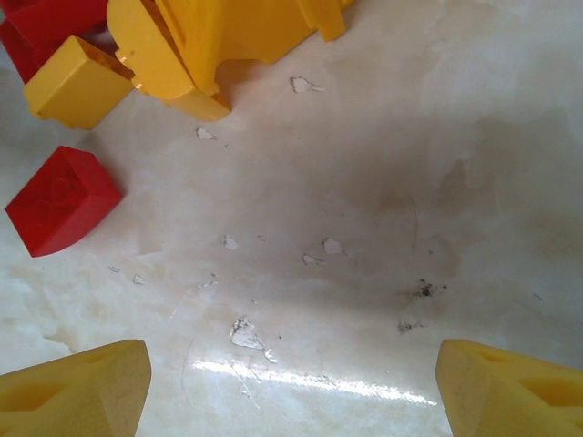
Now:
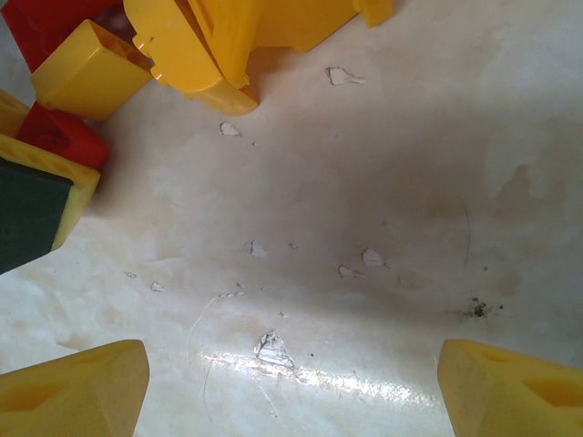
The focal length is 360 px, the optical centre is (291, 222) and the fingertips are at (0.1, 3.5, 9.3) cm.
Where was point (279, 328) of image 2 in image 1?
[250, 313]
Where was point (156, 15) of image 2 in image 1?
[136, 31]
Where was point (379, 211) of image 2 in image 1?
[337, 204]
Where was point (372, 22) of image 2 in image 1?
[327, 37]
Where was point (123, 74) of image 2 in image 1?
[107, 84]
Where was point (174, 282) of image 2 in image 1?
[154, 275]
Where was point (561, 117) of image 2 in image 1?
[490, 118]
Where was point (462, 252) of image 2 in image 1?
[410, 239]
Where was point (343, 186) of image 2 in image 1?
[306, 182]
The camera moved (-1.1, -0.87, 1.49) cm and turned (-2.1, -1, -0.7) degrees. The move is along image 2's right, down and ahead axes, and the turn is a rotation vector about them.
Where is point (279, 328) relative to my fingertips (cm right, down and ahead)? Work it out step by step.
Same point in image 1: (250, 313)
Lens distortion: small
Without the rotation = (250, 313) rotated by (2.1, 1, 0.7) degrees = (256, 298)
Parallax in y = 298 - 328 = -30 px
Pixels from centre = 298 - 222 = 76 px
Depth = (focal length * move down - pixels from centre * move ahead) / parallax = (360 * (-0.87) - 76 * 1.49) / (-30) = (-313.2 - 113.24) / (-30) = -426.44 / (-30) = 14.2 cm
Right of the camera = (x - centre x) * depth / focal length = (279 - 291) * 14.2 / 360 = -0.5 cm
Down from the camera = (y - centre y) * depth / focal length = (328 - 222) * 14.2 / 360 = 4.2 cm
Offset = (right, down, depth) - fingertips = (-0.5, 4.2, 14.2) - (0.1, 3.5, 9.3) = (-0.6, 0.7, 4.9) cm
Between the fingers? no
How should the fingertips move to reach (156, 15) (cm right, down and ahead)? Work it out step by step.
Same point in image 1: (136, 31)
Lens distortion: small
Without the rotation = (136, 31) rotated by (2.1, 1, 0.7) degrees = (143, 13)
Parallax in x = 143 - 156 = -13 px
Pixels from centre = 143 - 291 = -148 px
Depth = (focal length * move right - pixels from centre * move ahead) / parallax = (360 * (-1.1) - (-148) * 1.49) / (-13) = (-396 - (-220.52)) / (-13) = -175.48 / (-13) = 13.5 cm
Right of the camera ~ -5.2 cm
Down from the camera ~ -7.9 cm
Offset = (right, down, depth) - fingertips = (-5.2, -7.9, 13.5) - (0.1, 3.5, 9.3) = (-5.3, -11.4, 4.2) cm
Between the fingers? no
